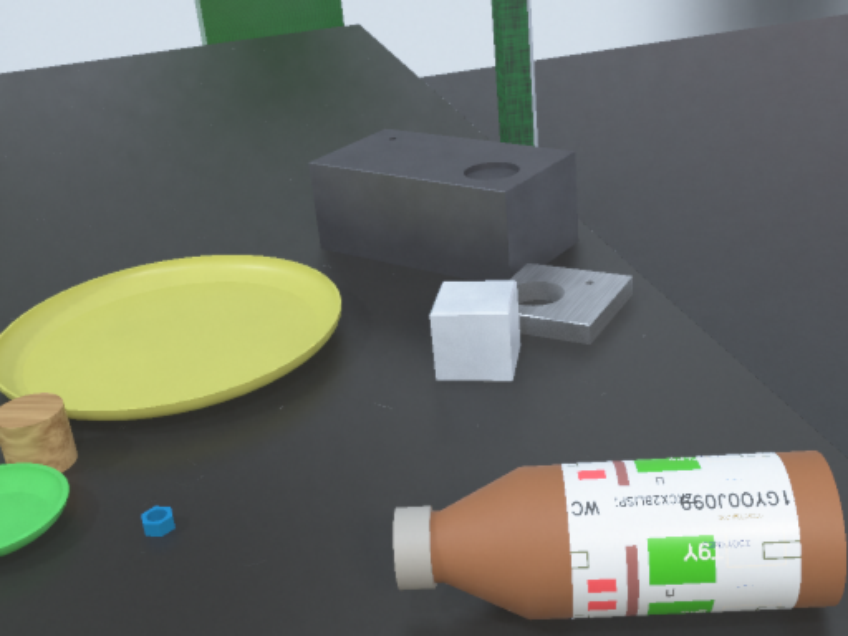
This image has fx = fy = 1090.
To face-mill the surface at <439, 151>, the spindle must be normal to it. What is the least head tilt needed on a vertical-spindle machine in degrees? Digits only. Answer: 0
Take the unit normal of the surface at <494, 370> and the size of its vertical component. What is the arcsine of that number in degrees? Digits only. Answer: 0
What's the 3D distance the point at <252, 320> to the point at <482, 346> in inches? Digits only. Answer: 6.5
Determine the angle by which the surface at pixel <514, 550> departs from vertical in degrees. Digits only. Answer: 28
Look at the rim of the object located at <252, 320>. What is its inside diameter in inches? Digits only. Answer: 7.8
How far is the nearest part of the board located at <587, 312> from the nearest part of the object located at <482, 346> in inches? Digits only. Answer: 0.6
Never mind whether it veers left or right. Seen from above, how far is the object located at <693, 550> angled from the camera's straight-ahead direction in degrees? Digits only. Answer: 85
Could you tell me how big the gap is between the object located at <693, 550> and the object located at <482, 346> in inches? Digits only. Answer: 5.6
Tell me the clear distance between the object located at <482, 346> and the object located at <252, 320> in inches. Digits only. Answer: 2.5
